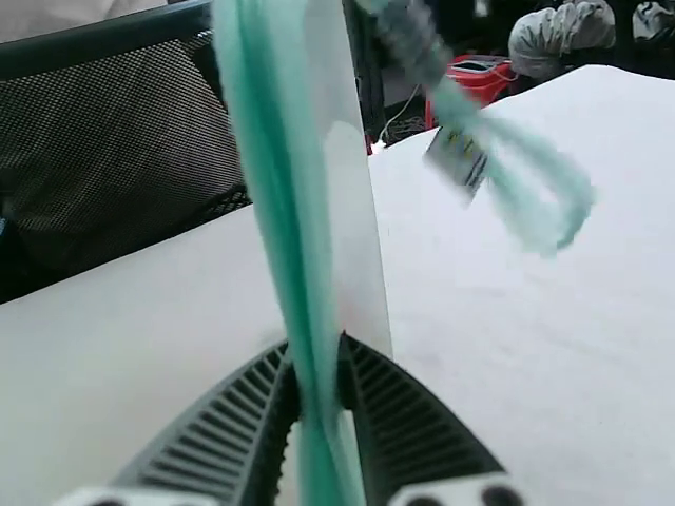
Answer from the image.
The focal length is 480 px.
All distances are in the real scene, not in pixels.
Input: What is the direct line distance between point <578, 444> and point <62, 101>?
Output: Looks like 51.8 cm.
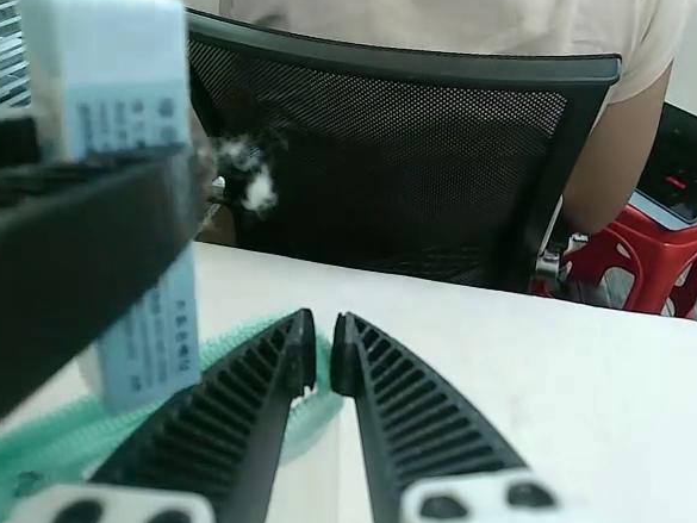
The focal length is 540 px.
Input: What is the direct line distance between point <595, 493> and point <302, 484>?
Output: Looks like 16.3 cm.
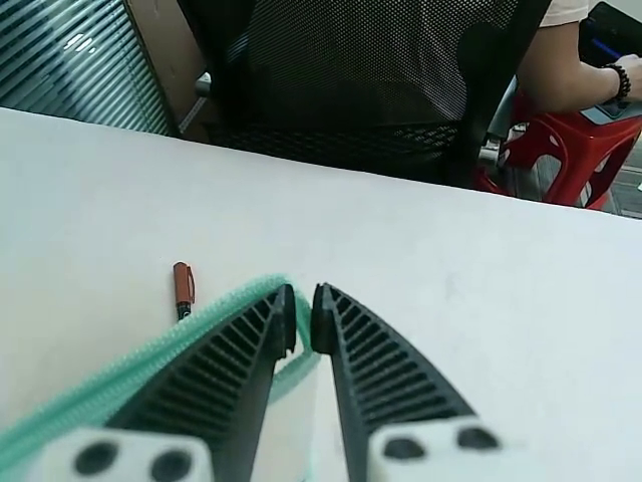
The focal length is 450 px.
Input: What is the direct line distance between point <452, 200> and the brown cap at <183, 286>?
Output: Looks like 26.5 cm.
